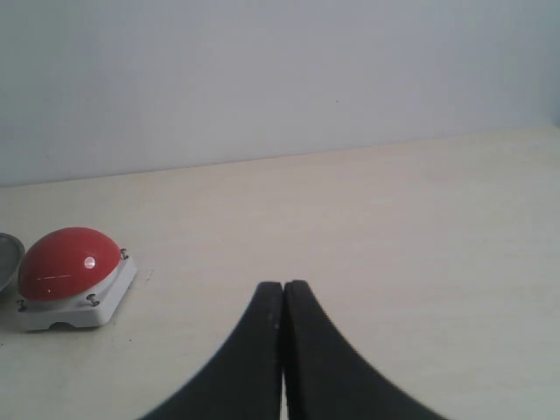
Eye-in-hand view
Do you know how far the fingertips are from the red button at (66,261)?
329 mm
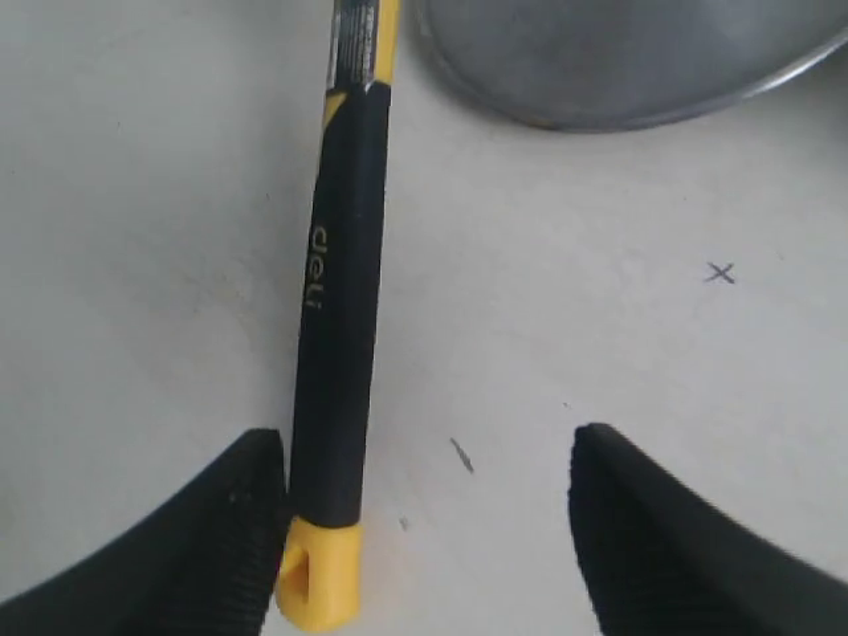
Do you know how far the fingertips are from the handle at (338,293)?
102 mm
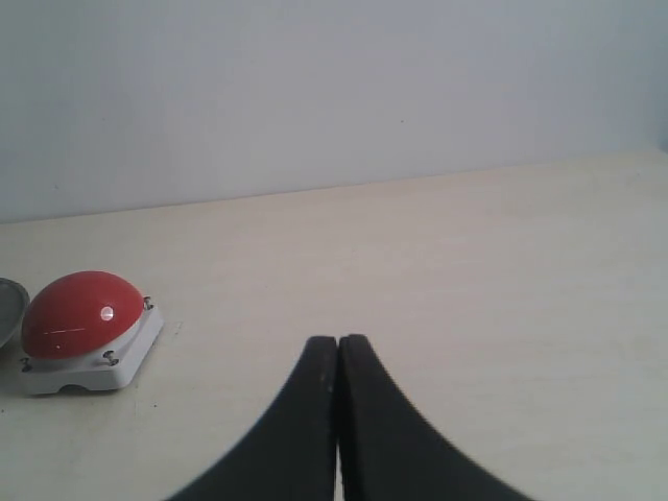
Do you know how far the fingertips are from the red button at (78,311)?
329 mm
